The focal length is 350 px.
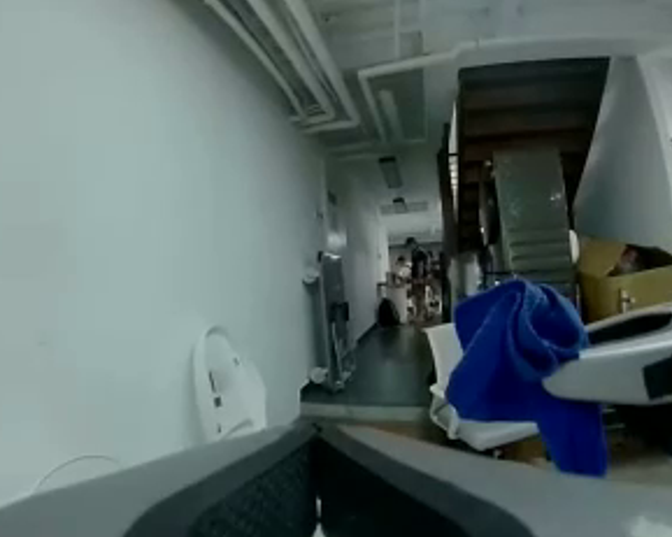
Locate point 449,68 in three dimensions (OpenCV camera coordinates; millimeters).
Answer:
(920, -1560, 2485)

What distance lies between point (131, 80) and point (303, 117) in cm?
184.4

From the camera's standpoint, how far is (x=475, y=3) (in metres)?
1.924

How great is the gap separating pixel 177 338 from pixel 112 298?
0.370 metres

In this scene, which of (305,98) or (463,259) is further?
(463,259)

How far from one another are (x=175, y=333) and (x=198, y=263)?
0.347 meters

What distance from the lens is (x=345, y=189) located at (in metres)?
4.039

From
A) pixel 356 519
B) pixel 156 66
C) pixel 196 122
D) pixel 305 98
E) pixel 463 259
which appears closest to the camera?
pixel 356 519

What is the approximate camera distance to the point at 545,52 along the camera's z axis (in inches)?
81.16

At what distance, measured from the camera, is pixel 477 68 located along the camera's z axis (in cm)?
235.7

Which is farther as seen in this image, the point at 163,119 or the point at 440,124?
the point at 440,124

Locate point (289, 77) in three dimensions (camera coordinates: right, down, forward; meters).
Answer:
(-0.314, -1.360, 2.282)

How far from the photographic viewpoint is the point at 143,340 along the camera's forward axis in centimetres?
115.2

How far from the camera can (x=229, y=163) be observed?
1834mm

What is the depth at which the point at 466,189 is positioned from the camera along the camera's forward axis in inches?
138.53

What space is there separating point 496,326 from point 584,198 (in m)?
3.958

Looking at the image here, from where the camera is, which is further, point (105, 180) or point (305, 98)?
point (305, 98)

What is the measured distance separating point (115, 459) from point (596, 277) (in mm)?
2658

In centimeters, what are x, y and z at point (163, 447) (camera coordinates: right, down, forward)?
(-65.0, 70.1, 118.2)

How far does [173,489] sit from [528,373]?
0.187m

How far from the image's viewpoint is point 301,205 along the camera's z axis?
290.7cm

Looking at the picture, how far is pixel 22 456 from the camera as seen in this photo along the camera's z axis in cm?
65.3

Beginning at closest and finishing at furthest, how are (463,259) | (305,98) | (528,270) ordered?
(528,270)
(305,98)
(463,259)
